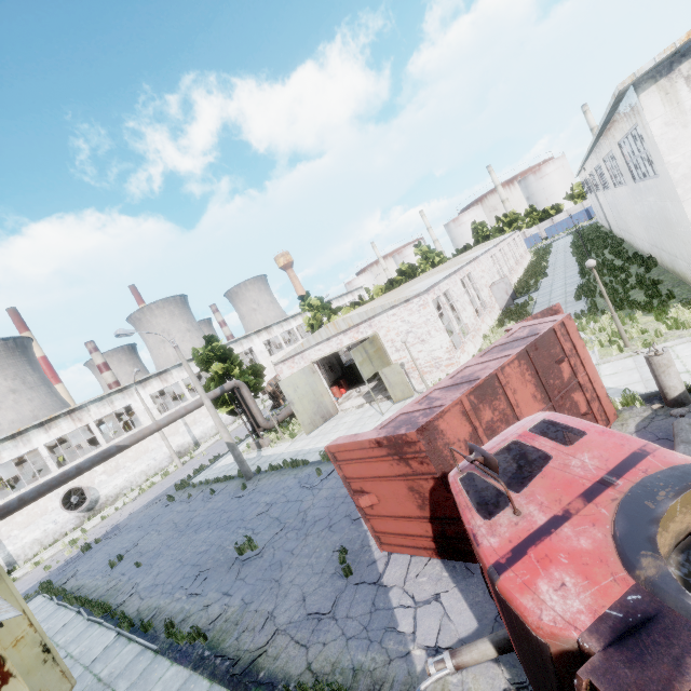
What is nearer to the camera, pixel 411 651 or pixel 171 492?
pixel 411 651

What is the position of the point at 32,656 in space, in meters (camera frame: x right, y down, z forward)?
(-7.76, 7.73, 8.58)

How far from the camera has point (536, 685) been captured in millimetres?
3205

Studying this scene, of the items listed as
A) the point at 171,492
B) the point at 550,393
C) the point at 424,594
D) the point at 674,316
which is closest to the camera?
the point at 424,594

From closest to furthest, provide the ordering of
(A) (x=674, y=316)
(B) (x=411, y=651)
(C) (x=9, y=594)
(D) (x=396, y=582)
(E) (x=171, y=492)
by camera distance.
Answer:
(B) (x=411, y=651), (D) (x=396, y=582), (C) (x=9, y=594), (A) (x=674, y=316), (E) (x=171, y=492)

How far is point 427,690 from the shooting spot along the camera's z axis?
538 cm

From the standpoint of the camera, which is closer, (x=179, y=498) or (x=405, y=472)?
(x=405, y=472)

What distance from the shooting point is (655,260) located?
19.9m

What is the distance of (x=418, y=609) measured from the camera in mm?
6723

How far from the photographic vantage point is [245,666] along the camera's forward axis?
24.3 feet

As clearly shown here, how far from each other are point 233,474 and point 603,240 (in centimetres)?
4202

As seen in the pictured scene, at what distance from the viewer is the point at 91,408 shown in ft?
112

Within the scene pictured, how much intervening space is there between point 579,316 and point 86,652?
78.5 ft

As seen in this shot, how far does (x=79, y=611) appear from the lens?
1419cm

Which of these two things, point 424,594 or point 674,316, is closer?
point 424,594

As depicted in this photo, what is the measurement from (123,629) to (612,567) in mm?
14794

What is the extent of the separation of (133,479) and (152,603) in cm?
2732

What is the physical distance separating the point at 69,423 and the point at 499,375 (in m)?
39.0

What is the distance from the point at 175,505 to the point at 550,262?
44523 mm

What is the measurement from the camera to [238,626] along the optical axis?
8.81 m

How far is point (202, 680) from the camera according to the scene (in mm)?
7742

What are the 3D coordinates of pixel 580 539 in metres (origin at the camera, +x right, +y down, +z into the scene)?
(2.09, 1.73, 3.08)

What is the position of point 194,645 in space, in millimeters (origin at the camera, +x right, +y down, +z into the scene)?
(-3906, 7771, 8961)
